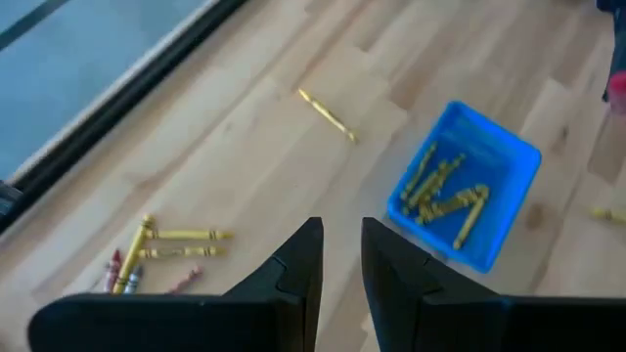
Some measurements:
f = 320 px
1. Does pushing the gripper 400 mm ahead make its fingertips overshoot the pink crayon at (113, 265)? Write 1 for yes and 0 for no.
1
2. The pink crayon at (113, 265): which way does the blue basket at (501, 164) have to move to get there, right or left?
left
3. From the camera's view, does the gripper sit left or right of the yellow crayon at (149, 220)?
right
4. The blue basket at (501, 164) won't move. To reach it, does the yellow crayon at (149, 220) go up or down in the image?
up
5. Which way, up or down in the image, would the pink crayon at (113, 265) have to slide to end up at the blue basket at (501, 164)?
up
